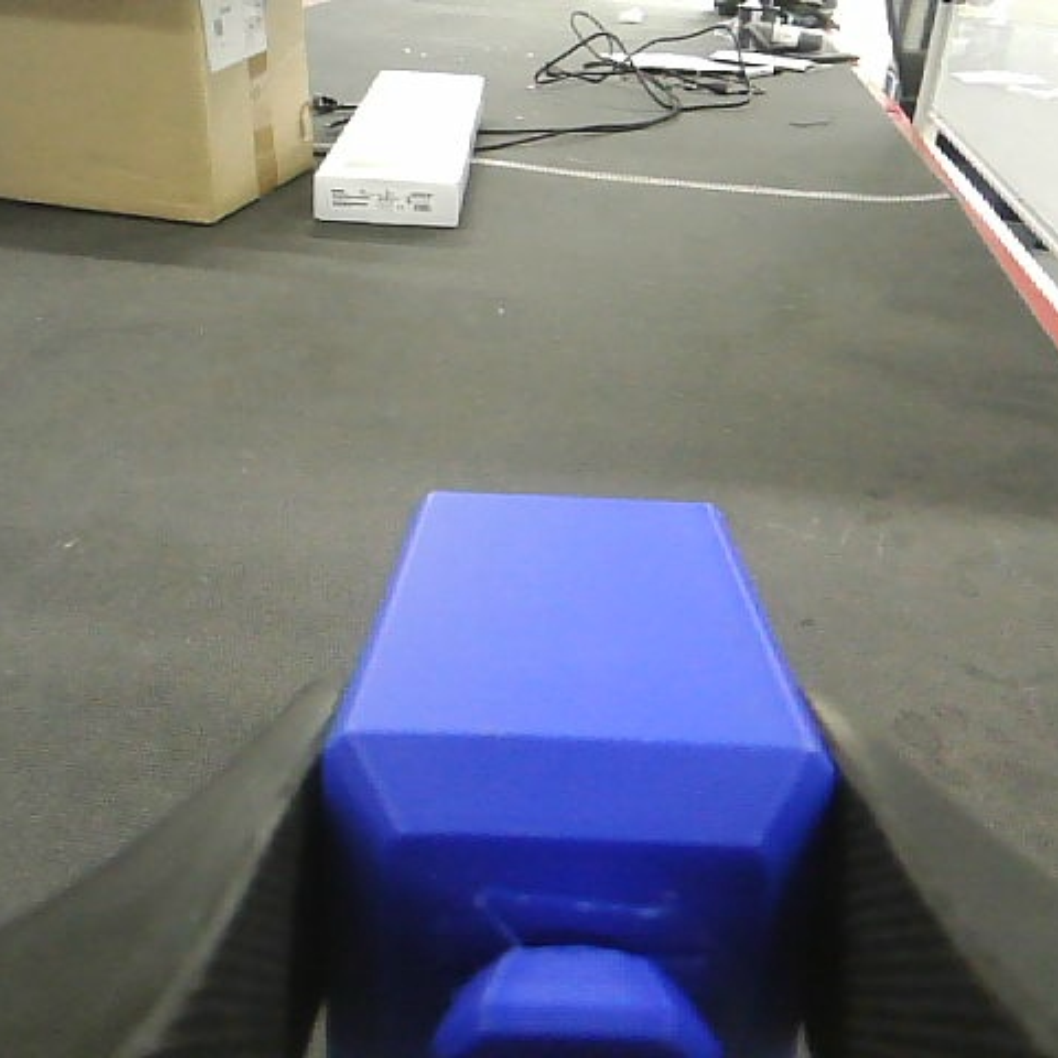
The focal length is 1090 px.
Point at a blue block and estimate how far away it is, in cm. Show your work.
Pixel: (574, 759)
Endpoints: (325, 775), (832, 775)
Apparent span = 832 - 325 = 507 px
Actual span ≈ 4.5 cm
Depth = focal length · actual span / apparent span = 1090 · 4.5 / 507 = 9.7 cm
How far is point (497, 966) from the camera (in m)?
0.09
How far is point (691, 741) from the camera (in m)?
0.10
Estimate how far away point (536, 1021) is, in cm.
8.1
